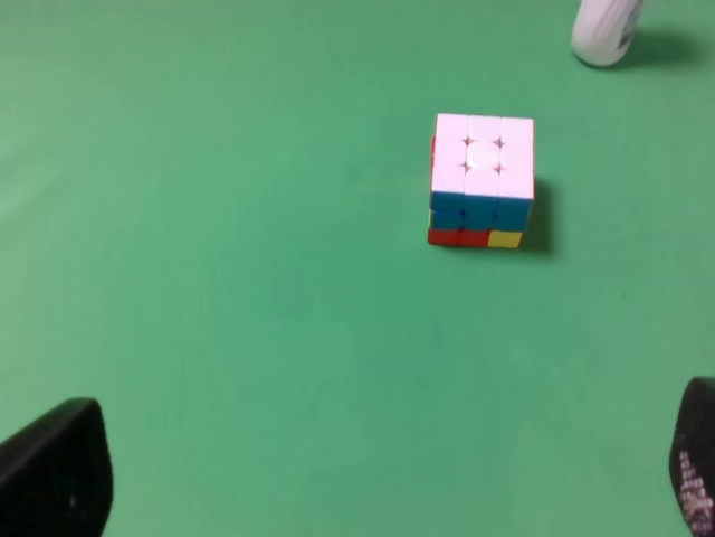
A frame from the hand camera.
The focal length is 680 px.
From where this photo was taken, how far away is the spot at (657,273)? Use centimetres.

The spot at (657,273) is at a depth of 40.2 centimeters.

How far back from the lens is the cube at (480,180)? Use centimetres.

The cube at (480,180) lies at roughly 37.4 centimeters from the camera.

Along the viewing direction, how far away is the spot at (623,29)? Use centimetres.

The camera depth at the spot at (623,29) is 44.9 centimeters.

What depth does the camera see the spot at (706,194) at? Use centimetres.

The camera is separated from the spot at (706,194) by 42.8 centimeters.

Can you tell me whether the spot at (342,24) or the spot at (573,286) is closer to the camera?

Between the spot at (342,24) and the spot at (573,286), the one closer to the camera is the spot at (573,286).

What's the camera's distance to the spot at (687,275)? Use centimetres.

From the lens, the spot at (687,275) is about 40.1 centimeters away.

